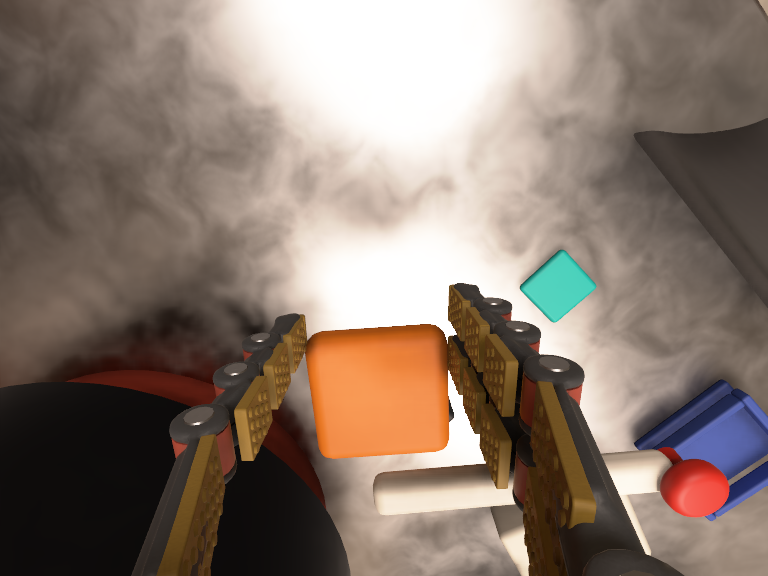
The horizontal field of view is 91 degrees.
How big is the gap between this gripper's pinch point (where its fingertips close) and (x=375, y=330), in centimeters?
1.9

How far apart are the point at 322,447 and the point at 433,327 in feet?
0.277

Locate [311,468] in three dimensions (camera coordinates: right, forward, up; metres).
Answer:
(-0.093, 0.485, -0.231)

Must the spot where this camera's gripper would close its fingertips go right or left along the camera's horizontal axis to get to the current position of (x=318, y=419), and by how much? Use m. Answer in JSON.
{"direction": "left", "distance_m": 0.030}

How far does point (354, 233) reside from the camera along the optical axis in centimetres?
40.1

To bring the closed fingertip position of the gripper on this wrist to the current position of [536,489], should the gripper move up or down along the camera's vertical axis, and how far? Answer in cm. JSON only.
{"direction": "down", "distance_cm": 2.5}

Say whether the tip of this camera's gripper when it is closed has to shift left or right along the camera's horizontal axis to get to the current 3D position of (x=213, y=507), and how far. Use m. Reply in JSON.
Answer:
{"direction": "left", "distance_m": 0.036}

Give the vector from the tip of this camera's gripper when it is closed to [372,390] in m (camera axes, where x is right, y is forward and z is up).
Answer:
(-0.003, 0.017, -0.024)

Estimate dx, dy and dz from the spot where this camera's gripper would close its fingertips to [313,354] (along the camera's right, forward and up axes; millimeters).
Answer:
(-30, 12, -6)

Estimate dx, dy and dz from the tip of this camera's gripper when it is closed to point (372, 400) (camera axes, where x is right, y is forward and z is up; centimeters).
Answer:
(-0.3, 1.9, -2.9)

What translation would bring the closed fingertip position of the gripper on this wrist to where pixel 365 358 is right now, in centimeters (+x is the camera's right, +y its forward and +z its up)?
(-0.6, 1.2, -0.8)

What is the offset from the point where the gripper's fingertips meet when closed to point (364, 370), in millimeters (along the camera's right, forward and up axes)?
(-6, 14, -14)

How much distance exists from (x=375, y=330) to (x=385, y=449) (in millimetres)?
63

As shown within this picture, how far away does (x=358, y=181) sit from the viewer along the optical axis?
385mm

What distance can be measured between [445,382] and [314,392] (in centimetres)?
6.4

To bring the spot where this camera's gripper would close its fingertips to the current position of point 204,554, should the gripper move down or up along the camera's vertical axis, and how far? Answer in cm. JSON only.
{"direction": "down", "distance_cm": 2.9}

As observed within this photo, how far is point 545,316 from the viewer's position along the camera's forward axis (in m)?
0.431

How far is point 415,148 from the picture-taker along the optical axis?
1.235ft

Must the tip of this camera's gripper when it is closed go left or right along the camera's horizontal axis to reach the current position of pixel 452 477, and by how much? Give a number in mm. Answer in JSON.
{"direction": "right", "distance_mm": 27}

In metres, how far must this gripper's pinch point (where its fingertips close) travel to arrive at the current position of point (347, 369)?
0.024
